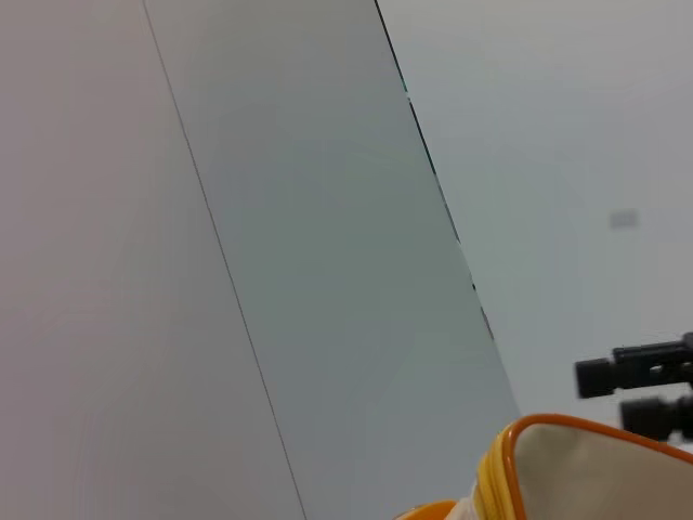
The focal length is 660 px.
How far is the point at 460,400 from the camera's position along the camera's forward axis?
0.760 meters

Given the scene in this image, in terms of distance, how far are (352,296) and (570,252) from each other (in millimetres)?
297

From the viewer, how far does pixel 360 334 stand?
2.164 ft

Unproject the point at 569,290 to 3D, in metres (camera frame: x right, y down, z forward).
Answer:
(0.278, 0.034, 0.804)

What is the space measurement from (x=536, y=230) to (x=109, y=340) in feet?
1.784

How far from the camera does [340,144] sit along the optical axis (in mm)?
726

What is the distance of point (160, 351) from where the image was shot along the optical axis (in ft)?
1.591

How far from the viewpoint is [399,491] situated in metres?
0.631

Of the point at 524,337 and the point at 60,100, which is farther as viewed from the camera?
the point at 524,337

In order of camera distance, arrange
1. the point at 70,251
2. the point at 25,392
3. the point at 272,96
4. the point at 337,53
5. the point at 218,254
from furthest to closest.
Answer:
1. the point at 337,53
2. the point at 272,96
3. the point at 218,254
4. the point at 70,251
5. the point at 25,392

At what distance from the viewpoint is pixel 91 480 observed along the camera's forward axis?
416mm

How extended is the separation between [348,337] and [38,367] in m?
0.303

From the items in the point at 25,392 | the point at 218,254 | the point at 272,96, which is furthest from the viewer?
the point at 272,96

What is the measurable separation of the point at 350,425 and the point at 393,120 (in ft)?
1.291

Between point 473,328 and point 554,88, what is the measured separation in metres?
0.305

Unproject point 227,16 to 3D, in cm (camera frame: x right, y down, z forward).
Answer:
(-10.8, -23.9, 64.5)

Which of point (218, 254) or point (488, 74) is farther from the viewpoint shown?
point (488, 74)

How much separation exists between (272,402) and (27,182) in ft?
0.822

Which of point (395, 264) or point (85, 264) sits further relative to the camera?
point (395, 264)

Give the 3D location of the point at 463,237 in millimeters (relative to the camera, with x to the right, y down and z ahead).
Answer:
(163, -33, 864)

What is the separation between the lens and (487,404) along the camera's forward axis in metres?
0.803

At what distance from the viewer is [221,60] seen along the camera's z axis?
0.627 meters

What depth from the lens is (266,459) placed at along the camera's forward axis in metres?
0.524
